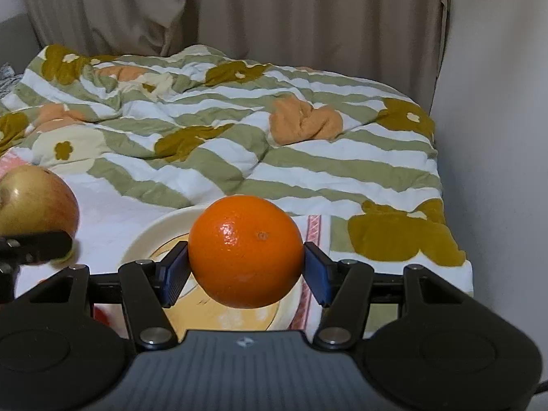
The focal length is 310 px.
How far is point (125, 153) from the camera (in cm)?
80.7
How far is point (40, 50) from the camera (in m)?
1.427
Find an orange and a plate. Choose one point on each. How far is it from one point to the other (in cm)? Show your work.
Orange: at (246, 251), depth ~ 11.8 cm
Plate: at (154, 236), depth ~ 35.1 cm
Difference across the image ~ 11.7 cm
Depth difference = 35.1 - 11.8 = 23.3 cm
Distance = sqrt(difference across the image**2 + depth difference**2) = sqrt(11.7**2 + 23.3**2) = 26.1 cm
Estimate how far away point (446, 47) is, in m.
0.910
